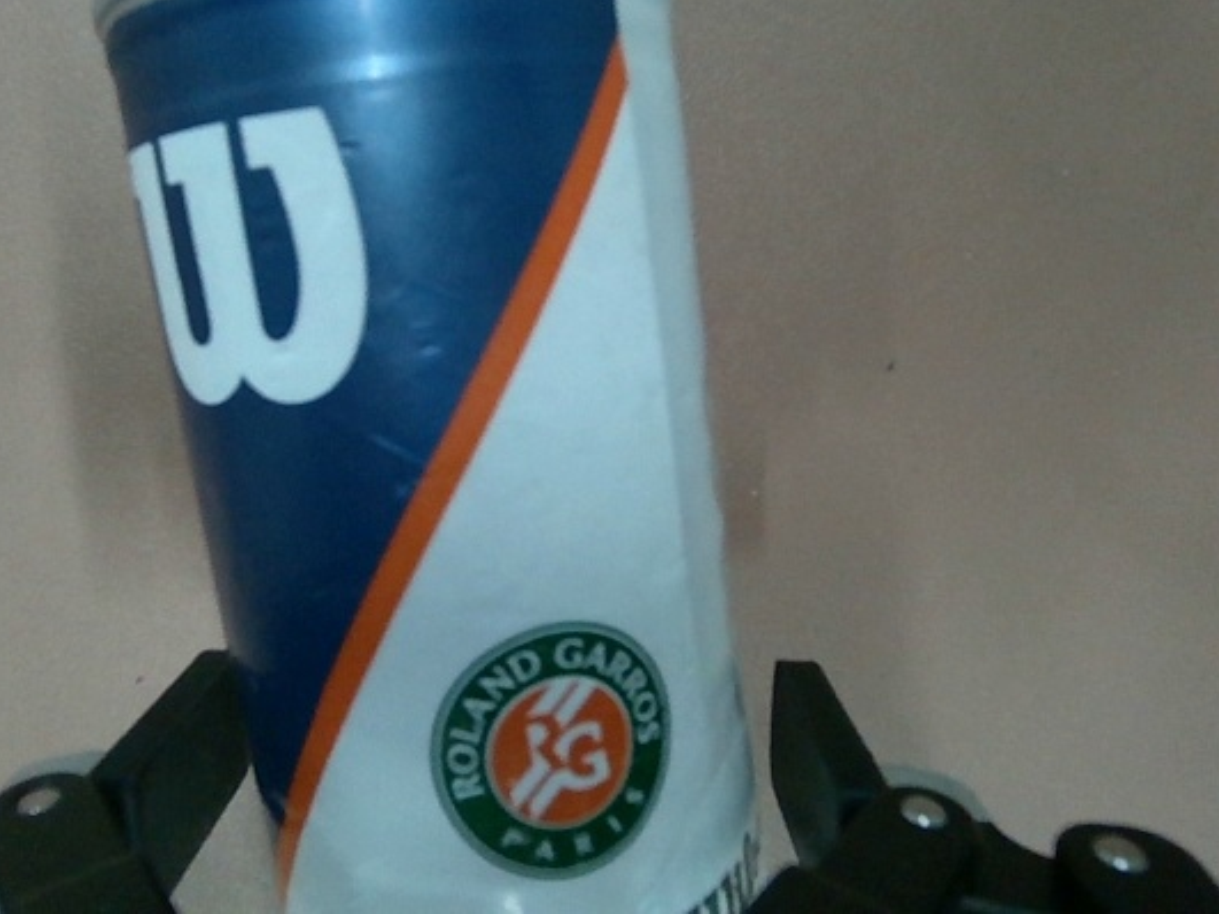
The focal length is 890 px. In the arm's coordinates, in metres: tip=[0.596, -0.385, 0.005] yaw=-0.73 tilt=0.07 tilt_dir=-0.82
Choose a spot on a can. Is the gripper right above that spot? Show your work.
Can: at (405, 111)
Spot straight below the gripper: (511, 677)
Gap right in the image ≈ -0.009 m
Gap up in the image ≈ 0.095 m
Image right, in the arm's axes = (cos(yaw), sin(yaw)) = (cos(-0.73), sin(-0.73)) = (0.745, -0.667)
Image up, in the arm's axes = (-sin(yaw), cos(yaw)) = (0.667, 0.745)
Move = gap right × image right + gap up × image up = -0.009 × (0.745, -0.667) + 0.095 × (0.667, 0.745) = (0.057, 0.077) m
Goal = tip + move = (0.596, -0.385) + (0.057, 0.077) = (0.653, -0.308) m
Distance to move = √(0.057² + 0.077²) = 0.096 m
Lined up (within 0.02 m)? 0.096 ≥ 0.02, so no
